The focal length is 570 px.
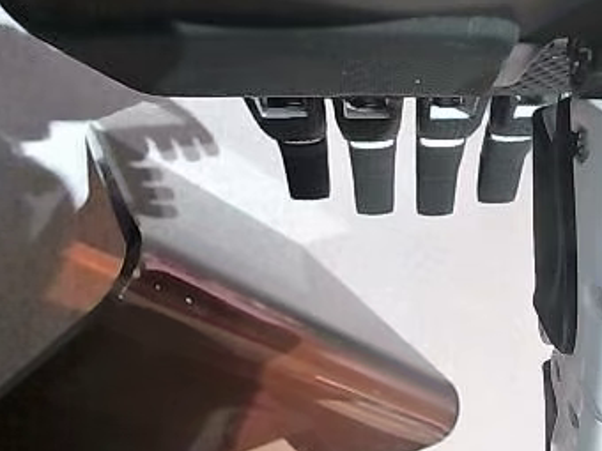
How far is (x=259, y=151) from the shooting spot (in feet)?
2.204

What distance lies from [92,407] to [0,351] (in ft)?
0.855

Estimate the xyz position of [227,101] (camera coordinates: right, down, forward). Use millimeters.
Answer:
(-74, -130, 643)

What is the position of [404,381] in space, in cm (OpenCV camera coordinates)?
(7.9, 12.0, 43.0)

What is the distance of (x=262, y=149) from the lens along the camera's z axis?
67.4cm

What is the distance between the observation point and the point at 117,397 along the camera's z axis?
0.349m

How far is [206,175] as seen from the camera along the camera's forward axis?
0.645 metres

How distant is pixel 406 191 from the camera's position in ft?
2.617

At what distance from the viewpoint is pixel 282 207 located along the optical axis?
69.9 cm

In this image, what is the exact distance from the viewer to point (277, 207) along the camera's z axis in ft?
2.283

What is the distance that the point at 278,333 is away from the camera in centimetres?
35.9

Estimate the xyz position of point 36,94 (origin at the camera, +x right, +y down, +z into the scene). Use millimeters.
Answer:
(-222, -112, 556)

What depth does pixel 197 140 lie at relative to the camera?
0.634 meters
